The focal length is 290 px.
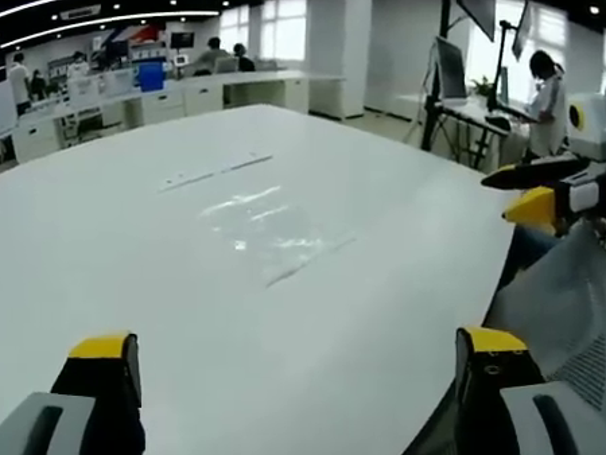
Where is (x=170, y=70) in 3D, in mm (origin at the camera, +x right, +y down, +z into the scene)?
(-2117, -2475, 3697)

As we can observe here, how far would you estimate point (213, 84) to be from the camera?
226.1 cm

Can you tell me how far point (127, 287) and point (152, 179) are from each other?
33.1cm

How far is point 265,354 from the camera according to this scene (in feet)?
0.88

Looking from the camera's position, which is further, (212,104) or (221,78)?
(221,78)

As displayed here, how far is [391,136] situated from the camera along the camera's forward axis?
359.2cm

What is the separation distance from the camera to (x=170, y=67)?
12.259 ft

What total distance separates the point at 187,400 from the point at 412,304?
0.28 meters

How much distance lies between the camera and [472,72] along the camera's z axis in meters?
3.25

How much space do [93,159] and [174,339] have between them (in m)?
0.71

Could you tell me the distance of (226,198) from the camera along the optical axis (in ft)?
1.70

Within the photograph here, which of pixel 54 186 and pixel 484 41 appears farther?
pixel 484 41

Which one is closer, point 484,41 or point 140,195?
point 140,195

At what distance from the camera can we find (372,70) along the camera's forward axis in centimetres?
438.3

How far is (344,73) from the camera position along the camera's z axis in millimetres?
3859

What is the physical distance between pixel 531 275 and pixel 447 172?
452 millimetres

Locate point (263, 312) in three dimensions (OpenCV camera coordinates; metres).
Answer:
(-0.044, 0.098, 0.313)
